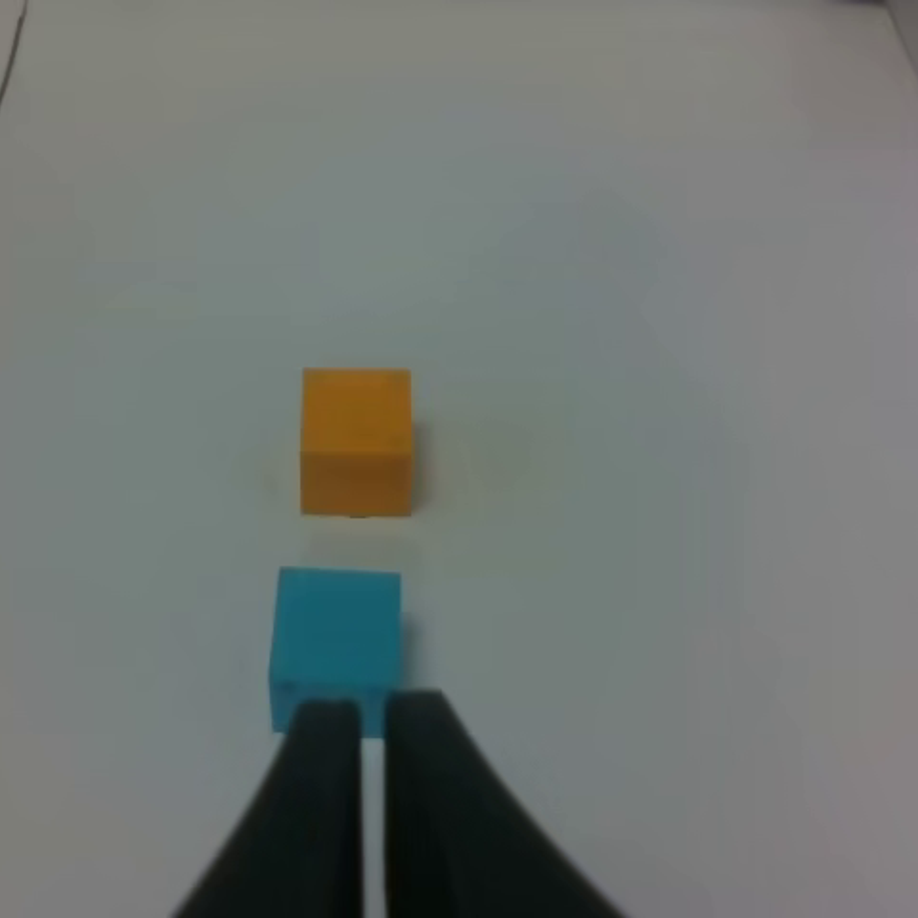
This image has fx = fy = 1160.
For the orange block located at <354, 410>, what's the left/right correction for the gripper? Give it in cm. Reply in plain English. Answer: The TCP must translate sideways to align with the orange block located at <354, 410>, by 1.8 centimeters to the right.
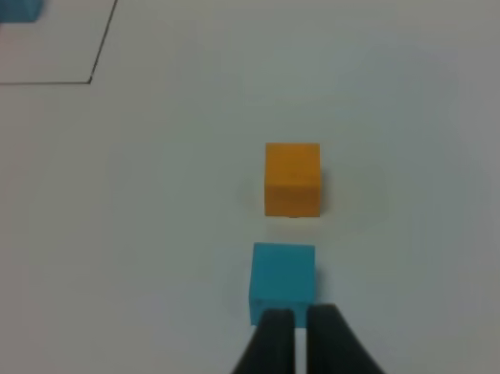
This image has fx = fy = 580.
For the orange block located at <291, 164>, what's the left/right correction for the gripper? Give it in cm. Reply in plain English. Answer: The TCP must translate sideways to align with the orange block located at <291, 164>, by 1.8 centimeters to the right.
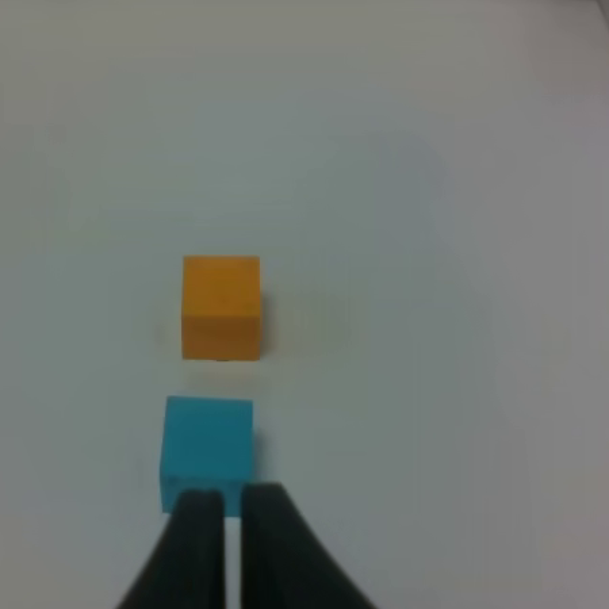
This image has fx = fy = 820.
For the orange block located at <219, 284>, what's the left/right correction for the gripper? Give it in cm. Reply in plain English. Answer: The TCP must translate sideways to align with the orange block located at <219, 284>, by 1.8 centimeters to the right.
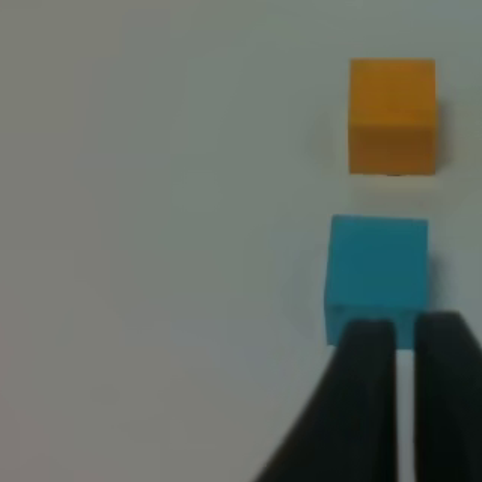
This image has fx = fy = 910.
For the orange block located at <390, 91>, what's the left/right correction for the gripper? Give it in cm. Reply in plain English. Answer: The TCP must translate sideways to align with the orange block located at <390, 91>, by 1.8 centimeters to the right.
